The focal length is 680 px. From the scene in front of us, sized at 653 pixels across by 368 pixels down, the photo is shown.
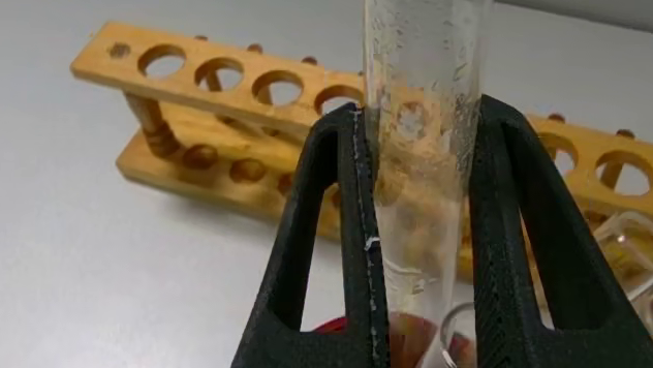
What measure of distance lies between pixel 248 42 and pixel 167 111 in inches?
3.35

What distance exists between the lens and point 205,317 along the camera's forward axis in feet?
1.07

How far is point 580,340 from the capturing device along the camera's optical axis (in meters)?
0.09

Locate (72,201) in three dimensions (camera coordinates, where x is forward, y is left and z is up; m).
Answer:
(0.377, 0.139, -0.009)

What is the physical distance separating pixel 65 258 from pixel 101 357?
0.06m

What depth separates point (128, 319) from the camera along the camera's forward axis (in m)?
0.33

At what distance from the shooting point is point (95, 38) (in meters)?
0.32

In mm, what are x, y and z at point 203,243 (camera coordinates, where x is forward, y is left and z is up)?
(353, 63, -30)

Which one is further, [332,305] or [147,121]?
[147,121]

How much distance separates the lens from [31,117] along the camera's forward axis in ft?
1.38

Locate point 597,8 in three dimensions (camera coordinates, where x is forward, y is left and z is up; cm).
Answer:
(43.1, -18.0, 11.6)

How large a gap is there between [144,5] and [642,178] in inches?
13.75

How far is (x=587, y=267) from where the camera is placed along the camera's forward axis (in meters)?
0.10

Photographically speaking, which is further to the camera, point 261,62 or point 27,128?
point 27,128

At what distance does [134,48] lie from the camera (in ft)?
1.04

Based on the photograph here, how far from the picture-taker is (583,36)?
426 mm

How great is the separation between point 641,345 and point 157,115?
300 mm

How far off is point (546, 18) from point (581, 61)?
46mm

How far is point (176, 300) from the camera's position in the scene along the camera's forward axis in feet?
1.10

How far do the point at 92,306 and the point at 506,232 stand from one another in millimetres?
275

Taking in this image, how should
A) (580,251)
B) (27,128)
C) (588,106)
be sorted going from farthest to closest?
(27,128), (588,106), (580,251)

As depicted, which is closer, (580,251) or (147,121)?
(580,251)

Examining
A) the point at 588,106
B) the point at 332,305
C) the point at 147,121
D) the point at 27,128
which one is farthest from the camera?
the point at 27,128
